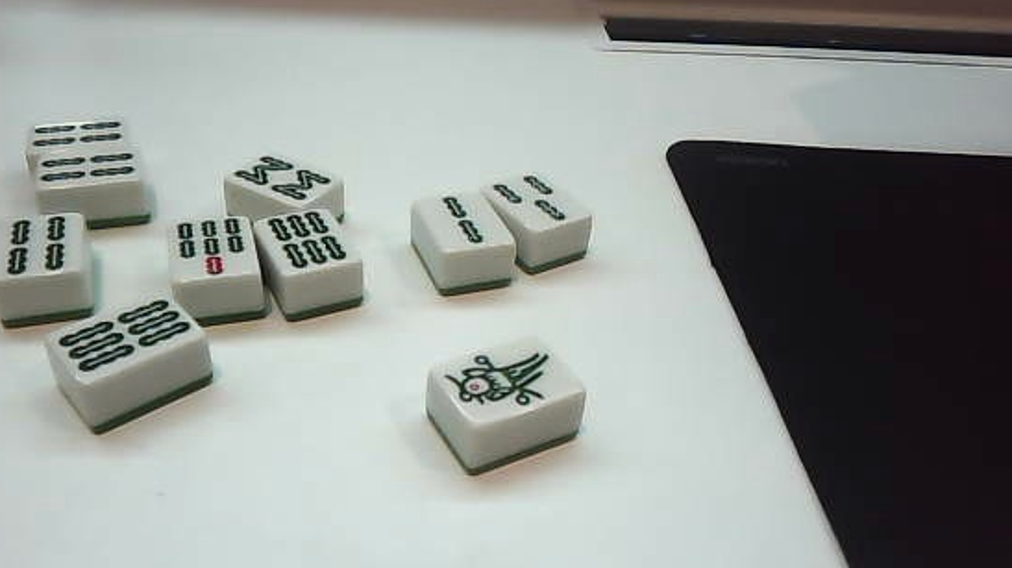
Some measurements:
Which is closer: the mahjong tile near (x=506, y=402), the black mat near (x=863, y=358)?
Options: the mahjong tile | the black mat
the mahjong tile
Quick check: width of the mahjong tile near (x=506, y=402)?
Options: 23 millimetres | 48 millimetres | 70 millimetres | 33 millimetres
48 millimetres
